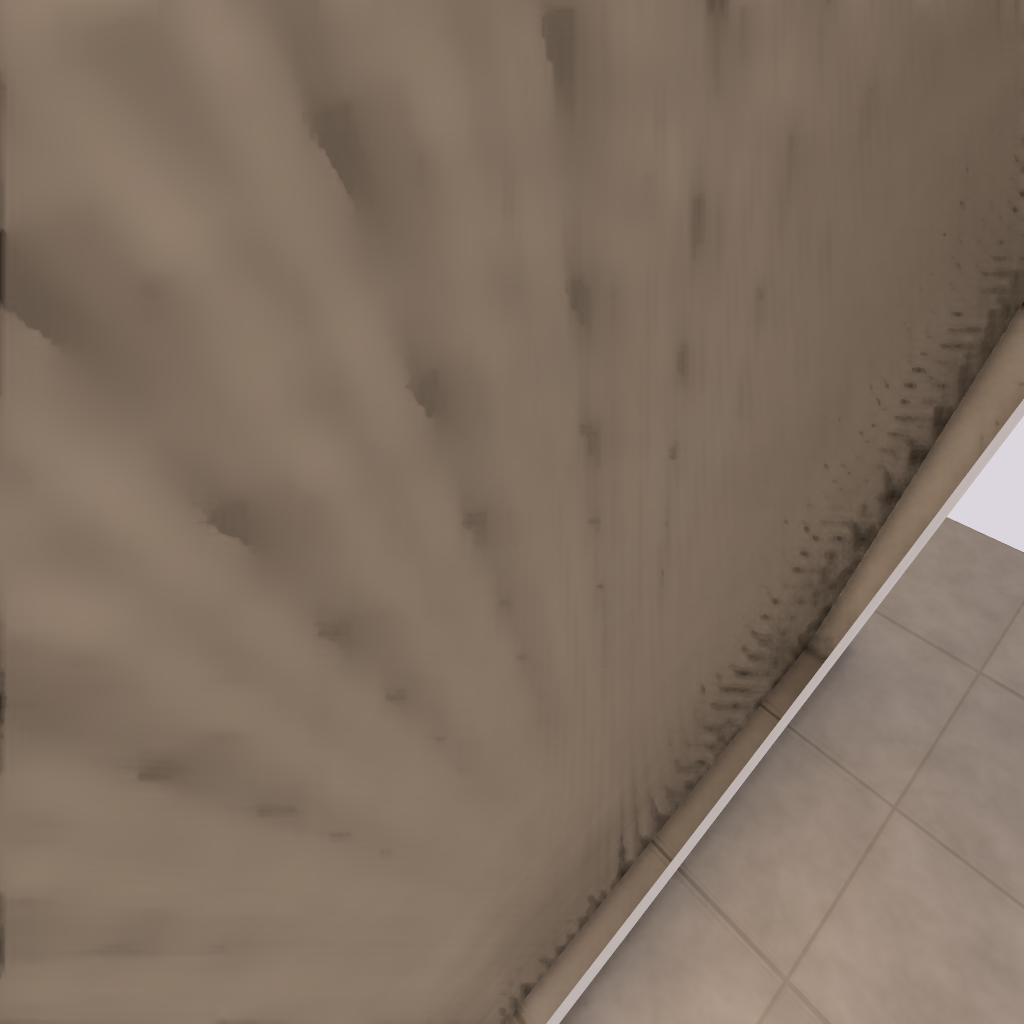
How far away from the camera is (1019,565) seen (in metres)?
2.046

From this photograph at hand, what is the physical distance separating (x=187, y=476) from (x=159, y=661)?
0.047 metres

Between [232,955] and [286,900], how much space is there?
0.026 meters

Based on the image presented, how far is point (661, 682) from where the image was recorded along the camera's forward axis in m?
0.504

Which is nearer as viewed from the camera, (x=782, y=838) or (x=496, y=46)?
(x=496, y=46)

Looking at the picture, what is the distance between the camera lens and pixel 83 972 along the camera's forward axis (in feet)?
0.509

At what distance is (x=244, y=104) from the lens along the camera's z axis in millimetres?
79

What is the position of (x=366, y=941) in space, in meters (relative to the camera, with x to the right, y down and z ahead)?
(-0.086, 0.254, 0.313)

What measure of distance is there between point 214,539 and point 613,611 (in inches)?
9.26

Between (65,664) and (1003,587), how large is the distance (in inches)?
107.60

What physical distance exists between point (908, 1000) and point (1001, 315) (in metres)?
1.697

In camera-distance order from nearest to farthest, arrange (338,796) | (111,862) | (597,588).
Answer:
1. (111,862)
2. (338,796)
3. (597,588)

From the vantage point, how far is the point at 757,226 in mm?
194

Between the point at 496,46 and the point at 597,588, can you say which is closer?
the point at 496,46

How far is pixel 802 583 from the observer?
0.856 metres

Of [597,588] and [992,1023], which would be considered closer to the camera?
[597,588]

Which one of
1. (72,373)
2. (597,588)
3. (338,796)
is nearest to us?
(72,373)

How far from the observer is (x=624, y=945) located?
1.536m

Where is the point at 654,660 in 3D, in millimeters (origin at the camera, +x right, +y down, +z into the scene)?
(118, 123, 438)

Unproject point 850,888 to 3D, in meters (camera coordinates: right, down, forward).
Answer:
(0.982, 1.092, 1.534)

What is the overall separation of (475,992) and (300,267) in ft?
3.173

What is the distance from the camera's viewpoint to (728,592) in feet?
1.634

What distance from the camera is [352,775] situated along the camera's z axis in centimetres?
20.2
